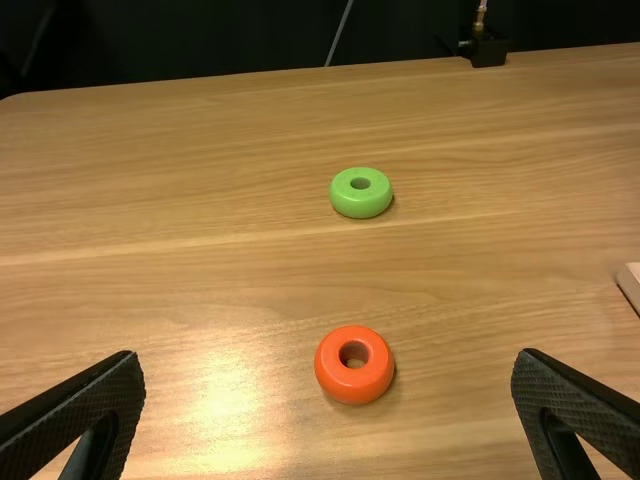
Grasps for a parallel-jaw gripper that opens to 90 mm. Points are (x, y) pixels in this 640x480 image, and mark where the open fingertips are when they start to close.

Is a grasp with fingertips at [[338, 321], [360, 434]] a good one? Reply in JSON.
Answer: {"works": true}

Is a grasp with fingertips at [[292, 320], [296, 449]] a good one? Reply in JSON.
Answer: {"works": false, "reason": "misses"}

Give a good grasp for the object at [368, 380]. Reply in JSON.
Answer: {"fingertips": [[296, 369], [411, 373]]}

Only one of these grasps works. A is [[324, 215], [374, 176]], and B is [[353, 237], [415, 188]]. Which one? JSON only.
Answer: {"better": "A", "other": "slips"}

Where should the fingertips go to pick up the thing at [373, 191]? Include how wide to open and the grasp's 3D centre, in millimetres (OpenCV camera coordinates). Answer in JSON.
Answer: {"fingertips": [[317, 198], [404, 199]], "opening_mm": 73, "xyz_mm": [31, -33, 331]}

